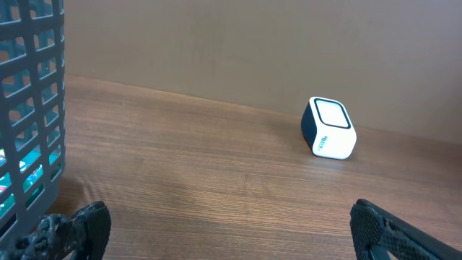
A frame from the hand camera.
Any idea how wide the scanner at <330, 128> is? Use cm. 11.8 centimeters
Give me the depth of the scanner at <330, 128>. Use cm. 47.1 centimeters
